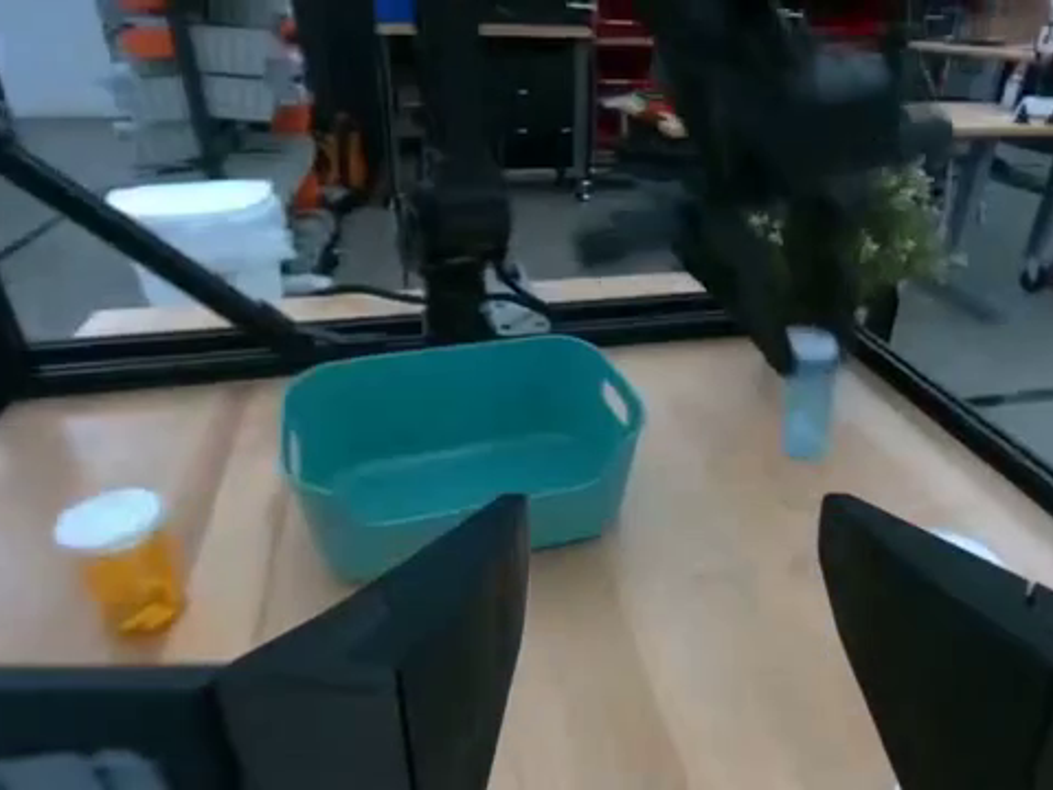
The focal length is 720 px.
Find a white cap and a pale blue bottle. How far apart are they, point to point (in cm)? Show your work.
White cap: at (106, 525), depth ≈ 34.0 cm
Pale blue bottle: at (812, 341), depth ≈ 33.7 cm
Difference in the image plane ≈ 35.0 cm
Depth difference = 34.0 − 33.7 = 0.3 cm
Straight-line distance = √(difference in the image plane² + depth difference²) = √(35.0² + 0.3²) = 35.0 cm
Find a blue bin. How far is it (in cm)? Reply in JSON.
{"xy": [433, 429], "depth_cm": 49.6}
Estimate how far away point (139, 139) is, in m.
2.22
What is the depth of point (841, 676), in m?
0.35
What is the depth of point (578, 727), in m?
0.33
